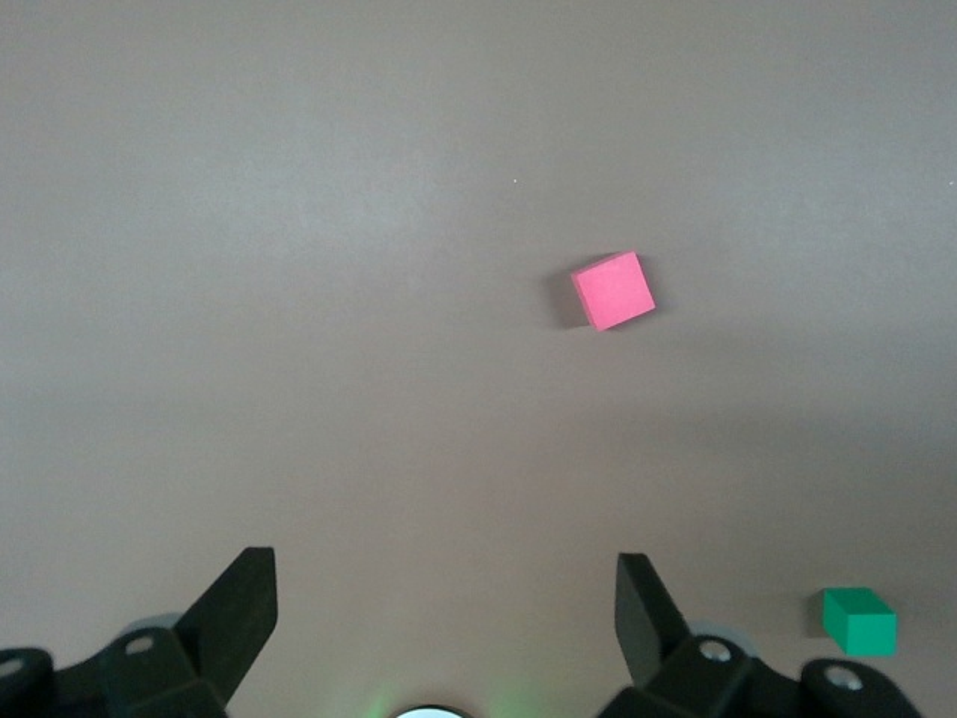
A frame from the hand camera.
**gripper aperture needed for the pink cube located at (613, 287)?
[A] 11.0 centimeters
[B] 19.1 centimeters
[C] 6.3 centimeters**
C

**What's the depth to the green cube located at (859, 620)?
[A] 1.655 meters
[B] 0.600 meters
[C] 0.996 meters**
B

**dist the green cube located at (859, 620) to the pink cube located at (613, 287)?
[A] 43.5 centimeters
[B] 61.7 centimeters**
A

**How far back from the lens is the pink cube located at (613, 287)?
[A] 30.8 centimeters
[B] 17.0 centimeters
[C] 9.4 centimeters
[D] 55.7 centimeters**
D

